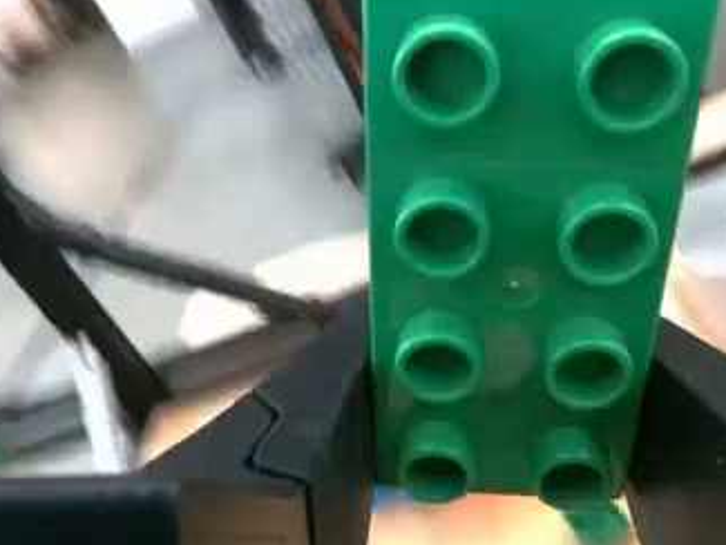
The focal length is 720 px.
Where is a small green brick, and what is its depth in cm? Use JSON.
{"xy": [539, 45], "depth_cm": 6.5}
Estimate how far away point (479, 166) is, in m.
0.070
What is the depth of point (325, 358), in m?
0.083
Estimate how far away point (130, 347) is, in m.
0.681
